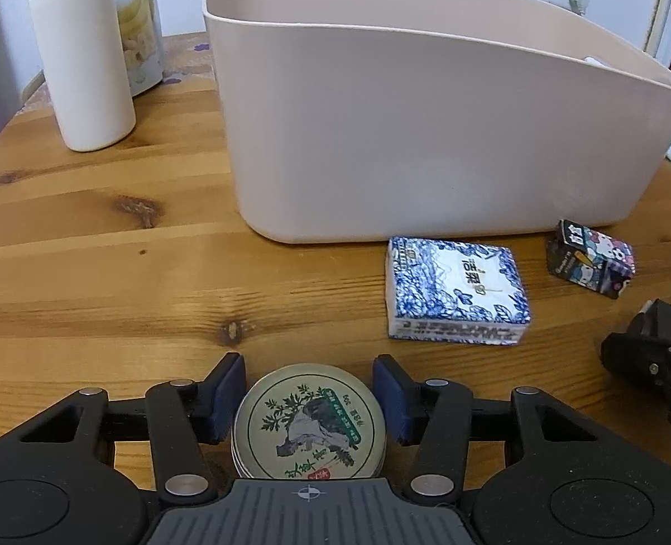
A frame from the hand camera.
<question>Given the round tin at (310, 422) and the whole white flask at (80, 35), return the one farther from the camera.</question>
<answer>whole white flask</answer>
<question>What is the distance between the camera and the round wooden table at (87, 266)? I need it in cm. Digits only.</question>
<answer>19.9</answer>
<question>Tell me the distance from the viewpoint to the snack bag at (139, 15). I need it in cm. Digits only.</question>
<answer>30.5</answer>
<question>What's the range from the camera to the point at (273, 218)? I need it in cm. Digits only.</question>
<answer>19.5</answer>
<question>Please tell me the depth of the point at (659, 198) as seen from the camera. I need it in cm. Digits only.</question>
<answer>29.9</answer>
